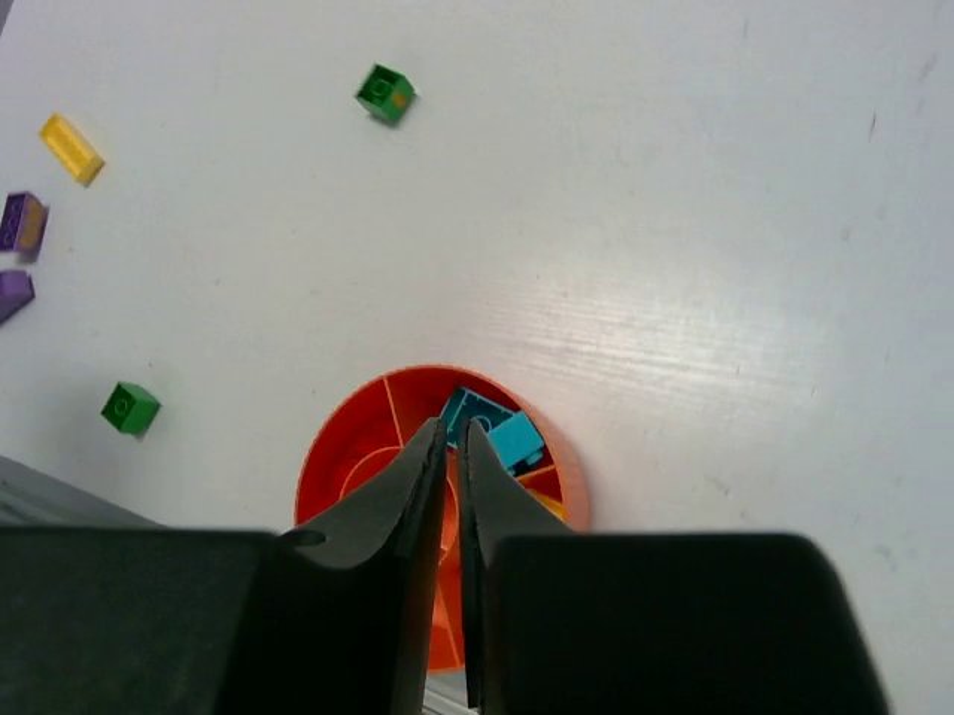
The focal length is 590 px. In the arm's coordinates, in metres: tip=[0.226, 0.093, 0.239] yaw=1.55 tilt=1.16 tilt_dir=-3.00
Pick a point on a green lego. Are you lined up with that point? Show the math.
Green lego: at (385, 93)
Spot straight below the gripper: (569, 468)
Error right in the picture ≈ -0.145 m
Error up in the picture ≈ 0.289 m
Picture right, in the arm's axes = (cos(yaw), sin(yaw)) = (cos(1.55), sin(1.55)) = (0.021, 1.000)
Picture up, in the arm's axes = (-sin(yaw), cos(yaw)) = (-1.000, 0.021)
Move = error right · picture right + error up · picture up = -0.145 · (0.021, 1.000) + 0.289 · (-1.000, 0.021) = (-0.292, -0.139) m
Target = tip + move = (0.226, 0.093) + (-0.292, -0.139) = (-0.066, -0.046) m
Length of the move = √((-0.292)² + (-0.139)²) = 0.323 m
Lined up (within 0.02 m)? 0.323 ≥ 0.02, so no
